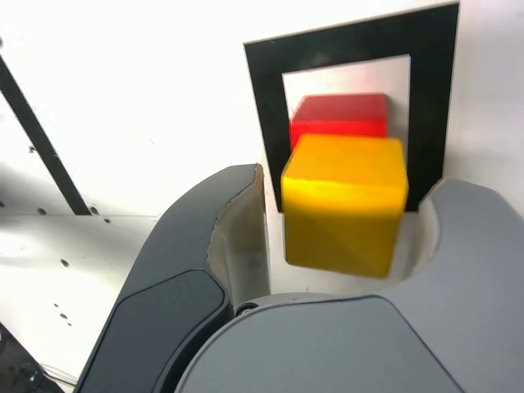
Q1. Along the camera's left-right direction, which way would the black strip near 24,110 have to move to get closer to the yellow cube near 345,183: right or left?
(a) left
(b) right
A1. (b)

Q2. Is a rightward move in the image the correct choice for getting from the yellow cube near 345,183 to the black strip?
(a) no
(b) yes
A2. (a)

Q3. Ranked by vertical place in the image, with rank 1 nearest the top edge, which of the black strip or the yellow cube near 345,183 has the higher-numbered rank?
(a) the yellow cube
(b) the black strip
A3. (a)

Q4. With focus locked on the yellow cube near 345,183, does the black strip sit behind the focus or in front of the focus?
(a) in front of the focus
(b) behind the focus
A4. (b)

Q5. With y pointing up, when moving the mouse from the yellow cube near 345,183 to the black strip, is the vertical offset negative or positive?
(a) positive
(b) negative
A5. (a)

